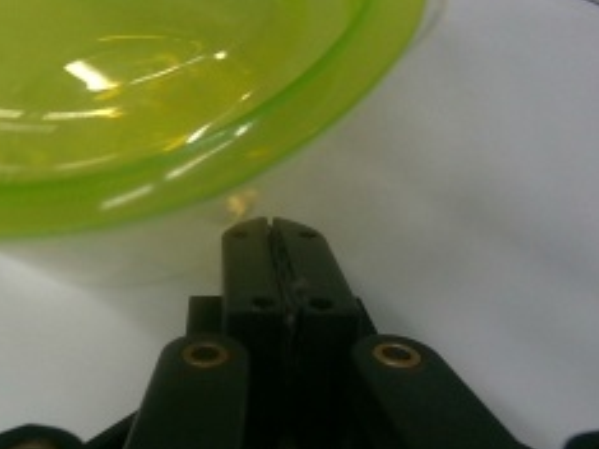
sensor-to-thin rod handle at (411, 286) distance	Not in this picture.
